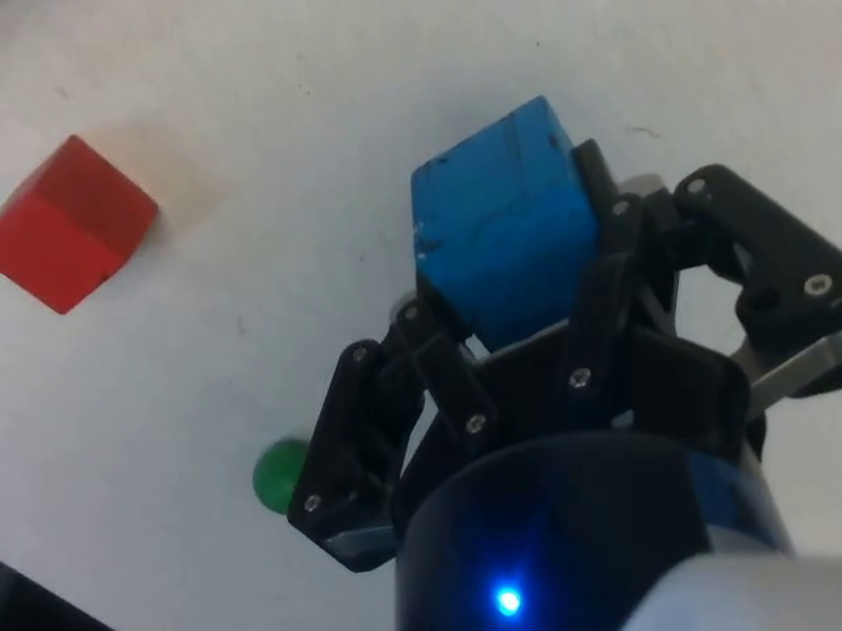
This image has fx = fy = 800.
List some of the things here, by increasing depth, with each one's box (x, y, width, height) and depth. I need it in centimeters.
red cube: [0, 135, 158, 179], 33.9 cm
green ball: [253, 439, 55, 75], 47.4 cm

